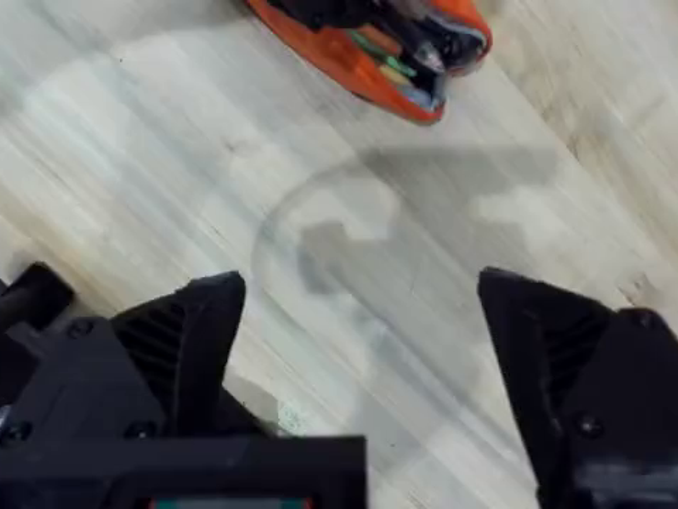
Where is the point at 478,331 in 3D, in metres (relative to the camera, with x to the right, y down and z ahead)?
(0.130, 0.072, 0.478)

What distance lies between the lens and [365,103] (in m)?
0.436

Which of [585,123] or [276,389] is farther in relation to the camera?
[276,389]

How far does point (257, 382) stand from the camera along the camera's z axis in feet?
1.637

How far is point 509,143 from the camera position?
0.438 m

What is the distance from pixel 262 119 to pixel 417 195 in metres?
0.149

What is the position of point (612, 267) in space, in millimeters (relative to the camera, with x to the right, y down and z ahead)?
(247, 12, 459)

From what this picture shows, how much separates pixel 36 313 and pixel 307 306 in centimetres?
23.0

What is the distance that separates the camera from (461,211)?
17.85 inches

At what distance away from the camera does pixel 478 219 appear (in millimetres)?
454

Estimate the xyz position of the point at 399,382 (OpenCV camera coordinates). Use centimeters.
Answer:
(5.7, 12.2, 49.3)

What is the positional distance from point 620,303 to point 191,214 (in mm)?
399

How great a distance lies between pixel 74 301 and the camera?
1.600ft

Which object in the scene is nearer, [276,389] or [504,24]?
[504,24]

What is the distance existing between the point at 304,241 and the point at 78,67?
239 mm

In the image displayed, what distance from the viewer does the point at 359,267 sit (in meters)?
0.469

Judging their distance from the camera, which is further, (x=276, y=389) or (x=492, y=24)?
(x=276, y=389)

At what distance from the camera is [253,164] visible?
1.482 feet

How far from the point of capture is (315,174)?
0.451 metres

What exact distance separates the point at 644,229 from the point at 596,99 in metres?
0.124

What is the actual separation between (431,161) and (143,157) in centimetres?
25.0
